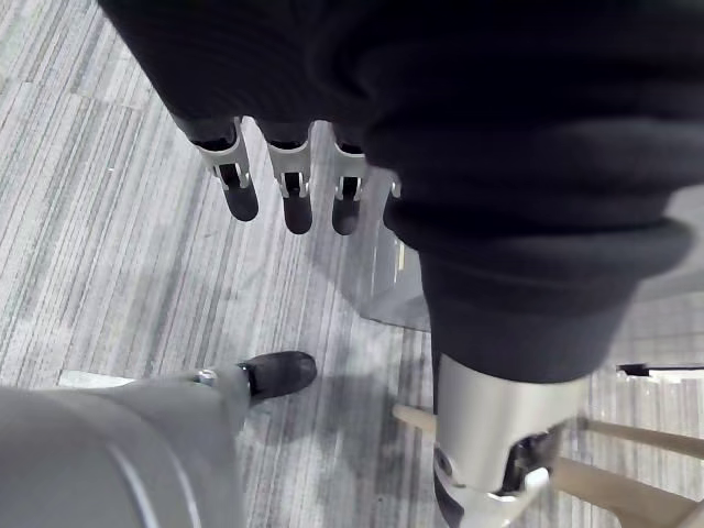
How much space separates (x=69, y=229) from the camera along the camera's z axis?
526 millimetres

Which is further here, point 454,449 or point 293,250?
point 293,250

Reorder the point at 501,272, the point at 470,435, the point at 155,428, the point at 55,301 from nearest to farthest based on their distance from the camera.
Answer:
the point at 501,272, the point at 470,435, the point at 155,428, the point at 55,301

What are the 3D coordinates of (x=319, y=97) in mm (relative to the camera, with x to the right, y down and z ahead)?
(-9, -38, 72)

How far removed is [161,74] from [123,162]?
2.002 ft

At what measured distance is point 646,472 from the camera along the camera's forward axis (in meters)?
0.61

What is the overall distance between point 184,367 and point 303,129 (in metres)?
0.50

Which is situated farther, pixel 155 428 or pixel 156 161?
pixel 156 161

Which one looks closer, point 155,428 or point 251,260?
point 155,428

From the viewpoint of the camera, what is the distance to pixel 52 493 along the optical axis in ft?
0.41

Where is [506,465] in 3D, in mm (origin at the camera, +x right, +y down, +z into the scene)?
(38, 50, 88)

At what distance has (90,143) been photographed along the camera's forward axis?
0.56m

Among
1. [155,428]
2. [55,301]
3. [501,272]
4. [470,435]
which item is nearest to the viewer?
[501,272]

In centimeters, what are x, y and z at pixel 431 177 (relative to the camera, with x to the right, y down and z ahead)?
(1.3, -1.7, 6.0)

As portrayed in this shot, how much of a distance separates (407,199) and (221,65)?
4.8 cm

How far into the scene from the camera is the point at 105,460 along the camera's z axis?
15.0cm

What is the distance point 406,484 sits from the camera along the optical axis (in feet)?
1.78

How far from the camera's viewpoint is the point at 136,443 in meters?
0.17

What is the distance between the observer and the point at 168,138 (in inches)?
22.80

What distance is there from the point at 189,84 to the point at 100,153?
63.6 centimetres

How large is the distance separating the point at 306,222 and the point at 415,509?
0.55m

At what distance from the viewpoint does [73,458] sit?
13.7cm

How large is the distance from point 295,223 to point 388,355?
43.1 cm
